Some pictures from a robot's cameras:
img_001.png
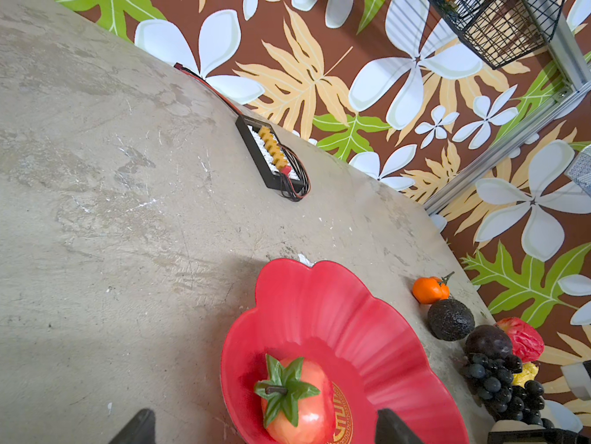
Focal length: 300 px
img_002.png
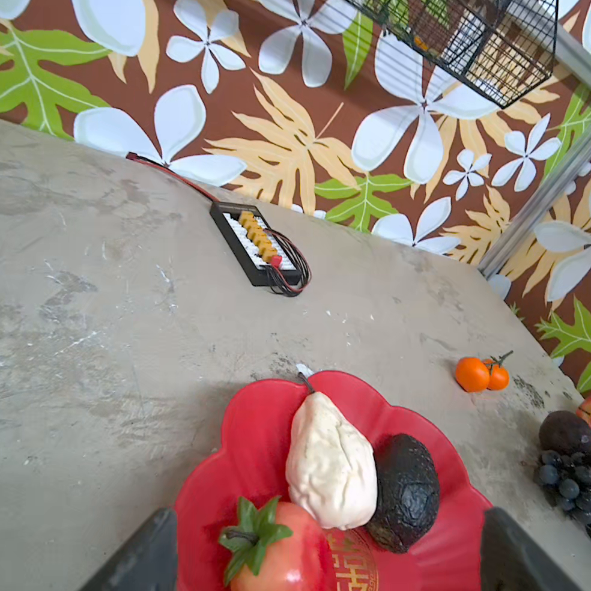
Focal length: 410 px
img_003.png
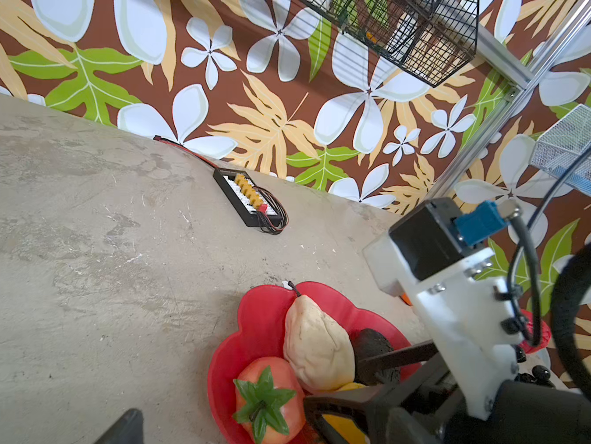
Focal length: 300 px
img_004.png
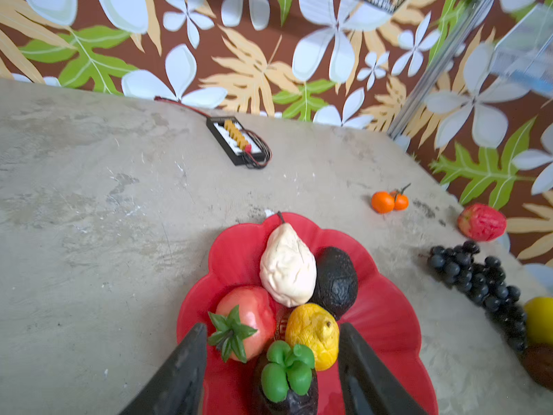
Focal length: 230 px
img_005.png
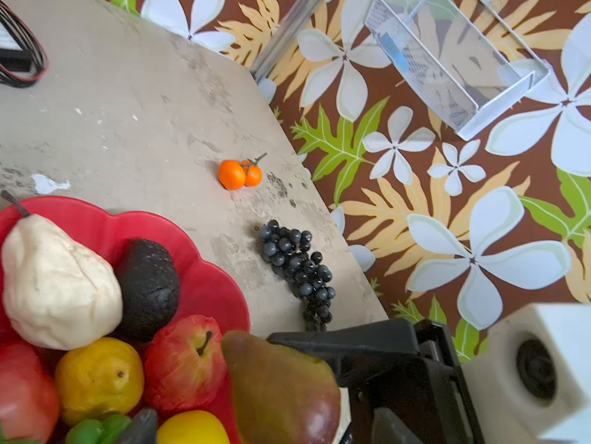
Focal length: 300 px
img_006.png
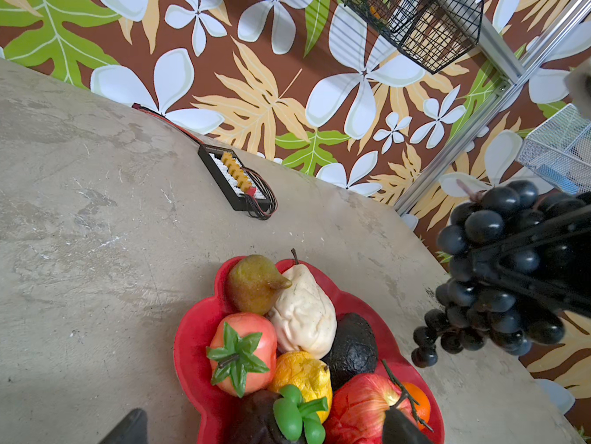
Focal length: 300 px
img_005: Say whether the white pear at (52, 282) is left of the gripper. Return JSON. {"value": true}
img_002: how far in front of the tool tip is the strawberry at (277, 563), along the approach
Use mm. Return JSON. {"value_mm": 76}
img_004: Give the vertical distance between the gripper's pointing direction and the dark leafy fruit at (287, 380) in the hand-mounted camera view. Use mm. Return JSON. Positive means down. {"down_mm": 108}
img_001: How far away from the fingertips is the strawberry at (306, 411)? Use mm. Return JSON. {"value_mm": 116}
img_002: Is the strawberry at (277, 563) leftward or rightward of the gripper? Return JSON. {"value": "left"}
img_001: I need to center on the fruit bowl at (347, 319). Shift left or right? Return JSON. {"value": "right"}
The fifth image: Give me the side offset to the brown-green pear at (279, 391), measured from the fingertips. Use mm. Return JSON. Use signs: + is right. {"right_mm": 7}
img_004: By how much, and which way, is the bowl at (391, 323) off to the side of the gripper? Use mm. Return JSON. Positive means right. {"right_mm": 141}
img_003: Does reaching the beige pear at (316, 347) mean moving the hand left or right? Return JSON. {"value": "right"}
